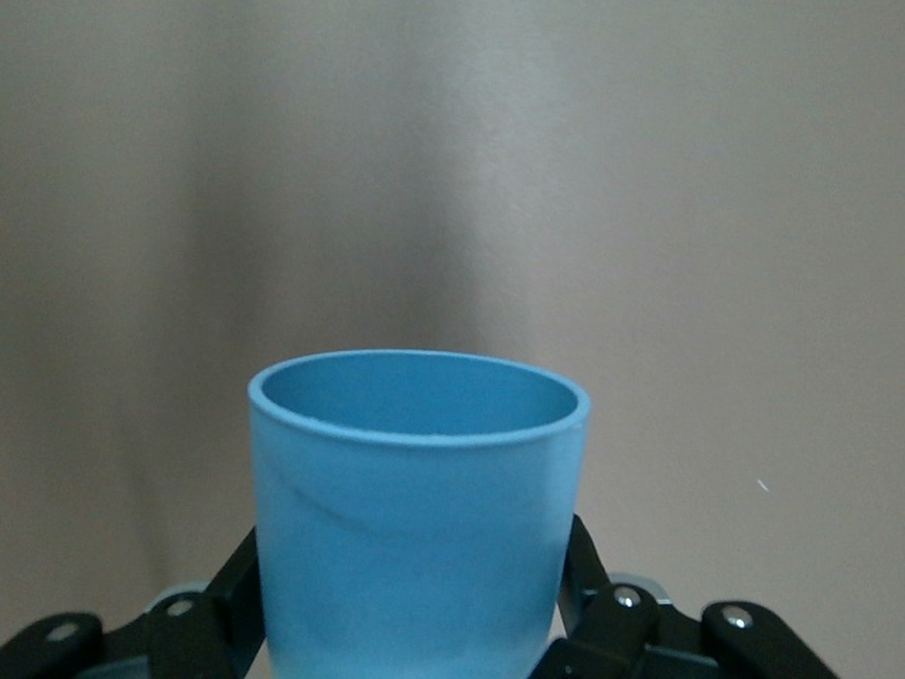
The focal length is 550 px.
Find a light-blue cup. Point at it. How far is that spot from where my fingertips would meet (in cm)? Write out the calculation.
Where the fingertips would meet: at (420, 541), depth: about 16.4 cm
Light-blue cup: at (416, 473), depth: about 9.8 cm
Ahead = object depth - fingertip depth = 9.8 - 16.4 = -6.6 cm
Right of the fingertips: about 0.4 cm
Down from the fingertips: about -3.6 cm
Total distance = sqrt(ahead^2 + right^2 + down^2) = sqrt((-6.6)^2 + 0.4^2 + (-3.6)^2) = 7.5 cm
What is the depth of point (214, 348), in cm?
24.8
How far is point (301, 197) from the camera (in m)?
0.261
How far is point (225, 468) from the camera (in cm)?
23.9
